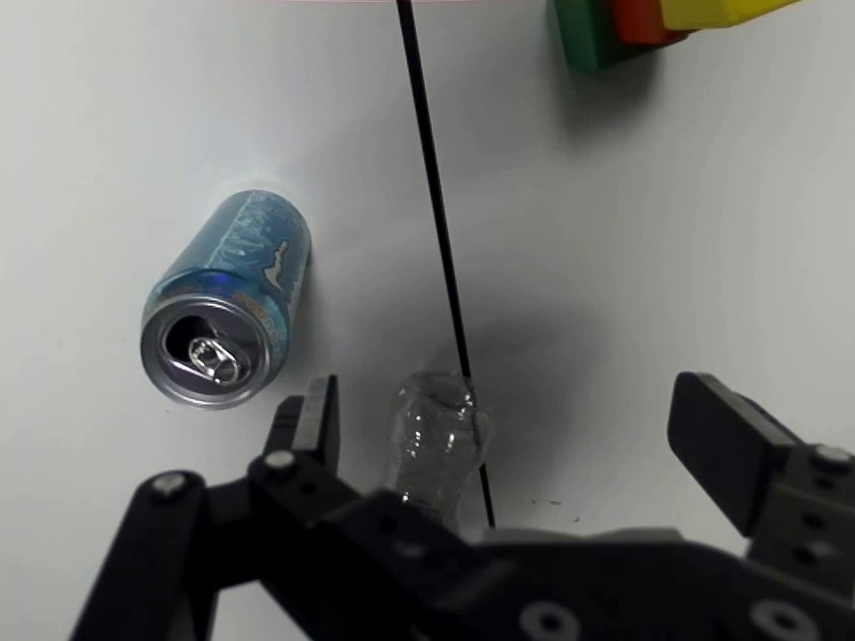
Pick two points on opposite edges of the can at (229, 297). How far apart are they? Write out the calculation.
Actual size ~ 5.9 cm
Edges: (158, 282), (294, 312)
Size in pixels = sqrt((294 - 158)**2 + (312 - 282)**2) = 139 px
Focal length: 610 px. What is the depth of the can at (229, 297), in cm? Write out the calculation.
Distance = focal length * actual size / size in pixels = 610 * 5.9 / 139 = 25.9 cm
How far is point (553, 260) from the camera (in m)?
0.421
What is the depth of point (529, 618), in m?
0.070
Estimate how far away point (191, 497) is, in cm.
10.5
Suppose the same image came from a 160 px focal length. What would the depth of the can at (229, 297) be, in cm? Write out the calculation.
Distance = focal length * actual size / size in pixels = 160 * 5.9 / 139 = 6.8 cm
